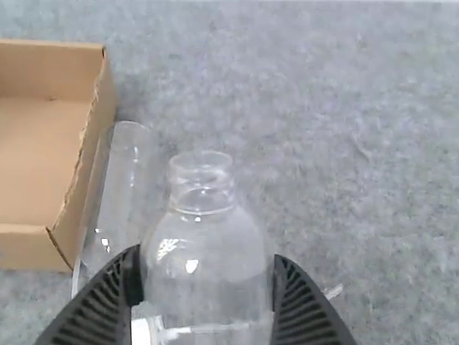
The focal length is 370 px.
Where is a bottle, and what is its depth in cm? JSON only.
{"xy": [194, 277], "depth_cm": 12.7}
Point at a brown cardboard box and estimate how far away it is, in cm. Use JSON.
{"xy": [17, 215], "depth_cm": 25.5}
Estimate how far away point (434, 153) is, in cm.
31.4
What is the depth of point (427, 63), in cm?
38.3
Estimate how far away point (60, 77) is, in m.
0.293
